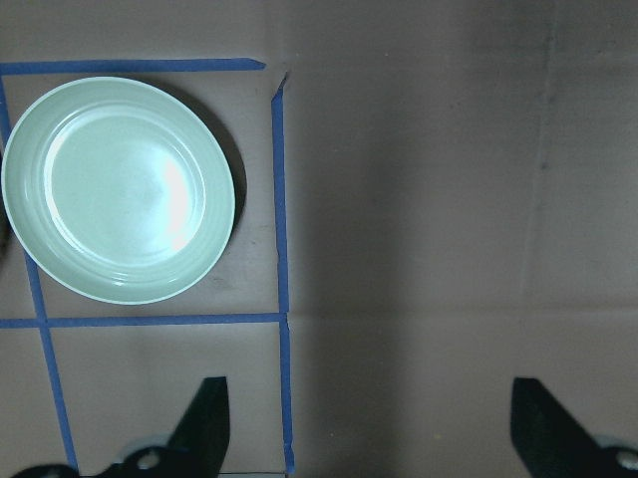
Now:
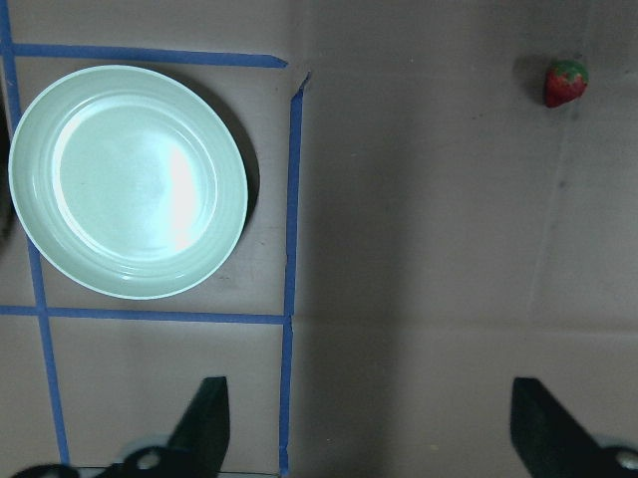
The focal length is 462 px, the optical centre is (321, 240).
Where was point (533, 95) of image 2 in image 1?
[509, 80]
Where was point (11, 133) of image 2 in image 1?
[2, 150]
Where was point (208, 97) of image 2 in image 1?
[191, 102]
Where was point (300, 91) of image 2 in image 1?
[280, 91]
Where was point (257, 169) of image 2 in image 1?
[243, 170]
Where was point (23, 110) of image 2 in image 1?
[12, 125]
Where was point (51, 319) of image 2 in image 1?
[52, 330]
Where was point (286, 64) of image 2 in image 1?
[264, 65]
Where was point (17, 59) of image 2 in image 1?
[4, 78]
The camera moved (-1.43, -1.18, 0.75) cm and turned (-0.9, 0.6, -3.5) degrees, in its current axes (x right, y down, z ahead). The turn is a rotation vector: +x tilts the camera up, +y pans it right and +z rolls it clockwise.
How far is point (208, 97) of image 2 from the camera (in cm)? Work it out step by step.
Match in image 1: (191, 102)
Lens distortion: small
Corrected for the turn = (191, 102) rotated by (0.9, -0.6, 3.5) degrees = (194, 86)
Shift in x = 194 - 208 = -14 px
Pixels from centre = 194 - 321 = -127 px
Depth = (focal length * move right - pixels from centre * move ahead) / shift = (462 * (-1.43) - (-127) * 0.75) / (-14) = (-660.66 - (-95.25)) / (-14) = -565.41 / (-14) = 40.4 cm
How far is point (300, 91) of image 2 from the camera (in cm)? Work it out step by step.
Match in image 1: (280, 91)
Lens distortion: small
Corrected for the turn = (280, 91) rotated by (0.9, -0.6, 3.5) degrees = (284, 80)
Shift in x = 284 - 300 = -16 px
Pixels from centre = 284 - 321 = -37 px
Depth = (focal length * move right - pixels from centre * move ahead) / shift = (462 * (-1.43) - (-37) * 0.75) / (-16) = (-660.66 - (-27.75)) / (-16) = -632.91 / (-16) = 39.6 cm
